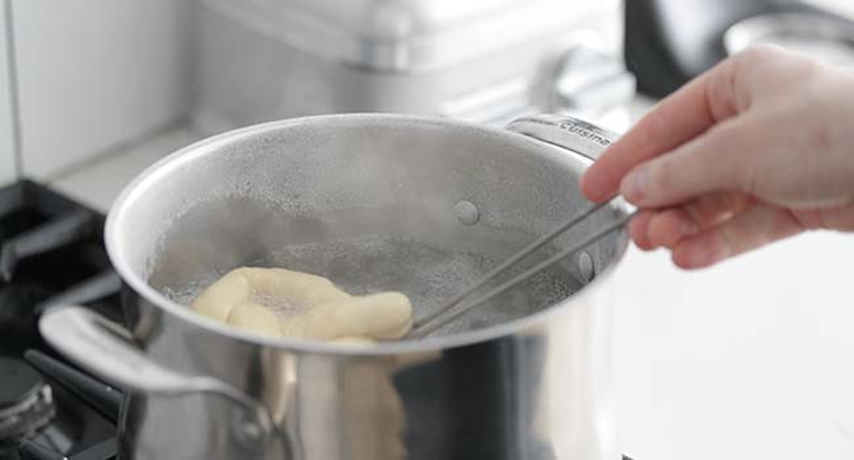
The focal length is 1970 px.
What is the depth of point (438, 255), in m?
1.047
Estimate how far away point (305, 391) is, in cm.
85.5
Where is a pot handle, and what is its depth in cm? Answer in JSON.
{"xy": [141, 369], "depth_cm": 85.2}
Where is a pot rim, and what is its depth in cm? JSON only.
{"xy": [325, 346], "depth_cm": 83.6}
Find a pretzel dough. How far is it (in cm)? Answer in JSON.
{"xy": [309, 301], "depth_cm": 99.0}
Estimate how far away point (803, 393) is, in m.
1.264
